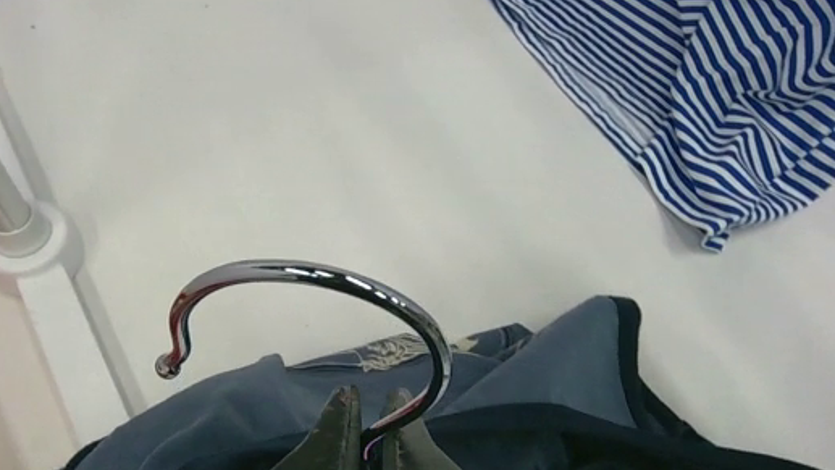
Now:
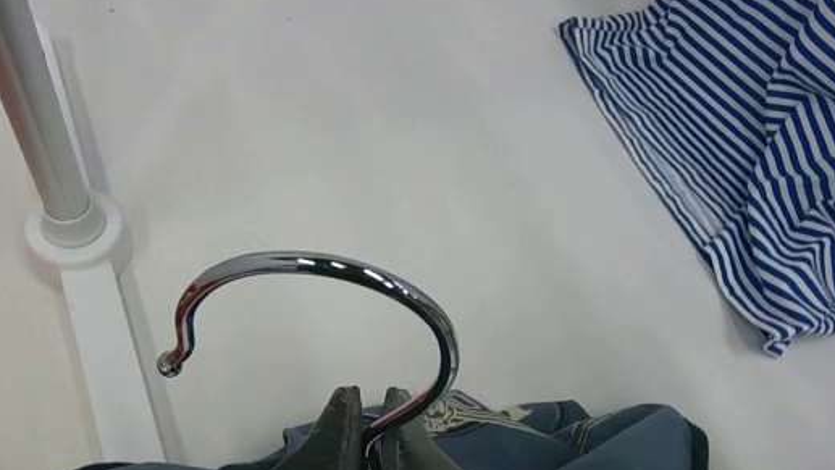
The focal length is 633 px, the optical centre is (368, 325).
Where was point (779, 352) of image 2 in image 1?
[719, 247]
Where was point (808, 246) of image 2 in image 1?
[732, 139]
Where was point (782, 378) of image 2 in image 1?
[723, 271]
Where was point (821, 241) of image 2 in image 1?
[744, 132]
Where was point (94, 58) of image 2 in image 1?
[23, 76]
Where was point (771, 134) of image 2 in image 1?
[688, 37]
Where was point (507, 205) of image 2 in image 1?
[438, 150]
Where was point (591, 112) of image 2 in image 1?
[512, 45]
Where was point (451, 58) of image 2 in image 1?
[368, 17]
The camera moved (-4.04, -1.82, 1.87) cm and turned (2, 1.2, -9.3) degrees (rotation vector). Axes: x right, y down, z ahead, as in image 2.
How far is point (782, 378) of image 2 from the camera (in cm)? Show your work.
In image 1: (723, 271)
Lens distortion: small
With the camera's turn undone = (723, 271) rotated by (-2, -1.2, 9.3) degrees = (708, 350)
Disparity in x = 708 - 782 = -74 px
Pixels from centre = 708 - 368 = 340 px
Depth = (focal length * move right - pixels from centre * move ahead) / disparity = (633 * (-4.04) - 340 * 1.87) / (-74) = (-2557.32 - 635.8) / (-74) = -3193.12 / (-74) = 43.2 cm
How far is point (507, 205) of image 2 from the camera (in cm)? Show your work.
In image 1: (438, 150)
Lens distortion: small
With the camera's turn undone = (438, 150) rotated by (-2, -1.2, 9.3) degrees = (449, 186)
Disparity in x = 449 - 507 = -58 px
Pixels from centre = 449 - 368 = 81 px
Depth = (focal length * move right - pixels from centre * move ahead) / disparity = (633 * (-4.04) - 81 * 1.87) / (-58) = (-2557.32 - 151.47) / (-58) = -2708.79 / (-58) = 46.7 cm
